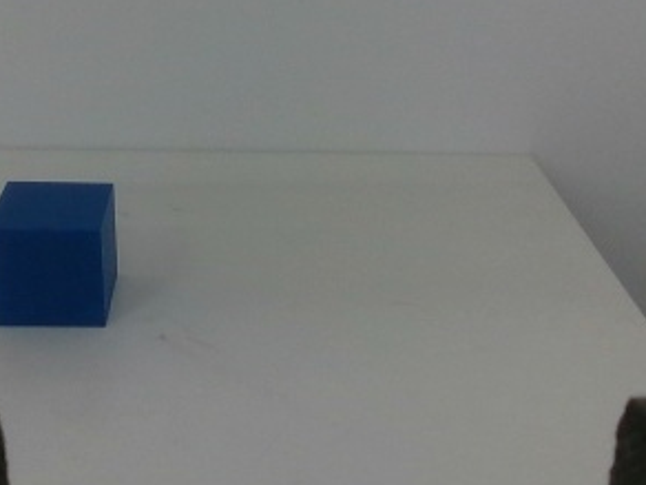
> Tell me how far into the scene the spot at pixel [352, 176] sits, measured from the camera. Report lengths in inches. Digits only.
25.3
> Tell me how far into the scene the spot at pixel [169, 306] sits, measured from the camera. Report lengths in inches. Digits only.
19.2
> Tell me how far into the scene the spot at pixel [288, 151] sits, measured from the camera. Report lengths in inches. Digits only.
26.4
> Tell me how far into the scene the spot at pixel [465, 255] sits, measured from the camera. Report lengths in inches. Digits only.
21.8
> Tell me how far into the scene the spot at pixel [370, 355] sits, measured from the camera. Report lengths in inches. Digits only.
18.1
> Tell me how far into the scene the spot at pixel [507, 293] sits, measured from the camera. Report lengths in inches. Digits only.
20.4
